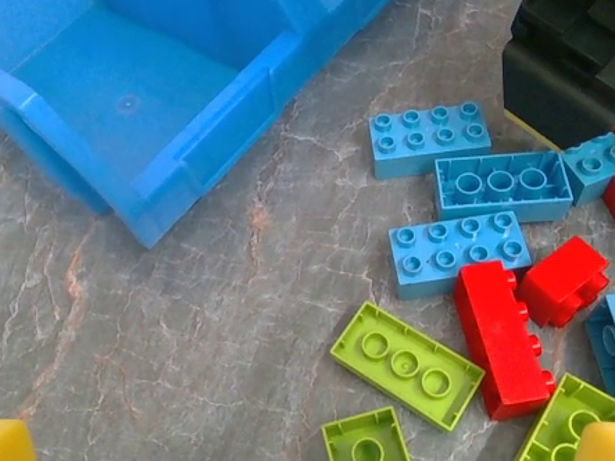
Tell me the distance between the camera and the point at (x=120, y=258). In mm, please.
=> Approx. 315 millimeters
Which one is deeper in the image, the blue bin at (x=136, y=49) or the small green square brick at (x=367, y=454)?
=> The blue bin
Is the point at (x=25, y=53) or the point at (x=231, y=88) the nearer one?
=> The point at (x=231, y=88)
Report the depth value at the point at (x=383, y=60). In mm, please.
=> Approx. 370 millimeters
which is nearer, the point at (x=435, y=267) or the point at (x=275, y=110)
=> The point at (x=435, y=267)
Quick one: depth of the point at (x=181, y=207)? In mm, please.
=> Approx. 293 millimeters
